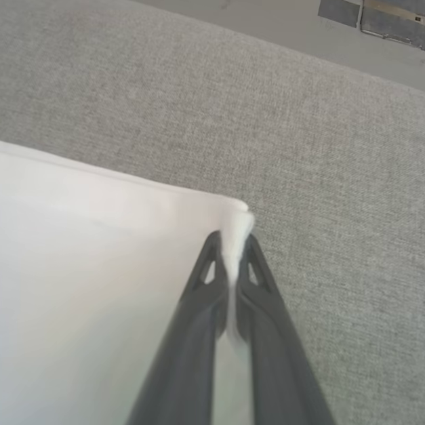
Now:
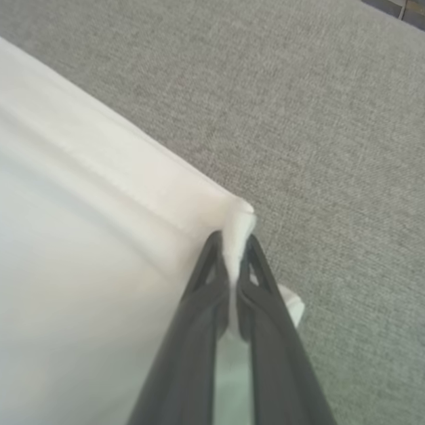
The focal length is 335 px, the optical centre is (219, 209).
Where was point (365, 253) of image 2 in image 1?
[351, 323]
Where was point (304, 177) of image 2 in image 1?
[288, 261]
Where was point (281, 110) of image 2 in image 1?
[259, 199]
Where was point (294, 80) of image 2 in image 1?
[267, 166]
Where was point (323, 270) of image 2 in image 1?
[316, 347]
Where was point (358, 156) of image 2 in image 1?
[334, 231]
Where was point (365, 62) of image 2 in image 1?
[329, 133]
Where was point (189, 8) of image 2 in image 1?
[161, 109]
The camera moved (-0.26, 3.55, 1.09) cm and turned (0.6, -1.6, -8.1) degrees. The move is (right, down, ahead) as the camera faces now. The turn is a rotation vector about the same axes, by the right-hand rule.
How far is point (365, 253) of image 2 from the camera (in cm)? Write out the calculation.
In image 1: (351, 323)
Lens distortion: small
Without the rotation = (351, 323) rotated by (-0.6, 1.6, 8.1) degrees = (344, 347)
Parallax in y = 347 - 253 = 94 px
Pixels from centre = 347 - 209 = 138 px
Depth = (focal length * move down - pixels from centre * move ahead) / parallax = (335 * 3.55 - 138 * 1.09) / 94 = (1189.25 - 150.42) / 94 = 1038.83 / 94 = 11.1 cm
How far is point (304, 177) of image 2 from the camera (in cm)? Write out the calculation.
In image 1: (288, 261)
Lens distortion: small
Without the rotation = (288, 261) rotated by (-0.6, 1.6, 8.1) degrees = (290, 275)
Parallax in y = 275 - 177 = 98 px
Pixels from centre = 275 - 209 = 66 px
Depth = (focal length * move down - pixels from centre * move ahead) / parallax = (335 * 3.55 - 66 * 1.09) / 98 = (1189.25 - 71.94) / 98 = 1117.31 / 98 = 11.4 cm
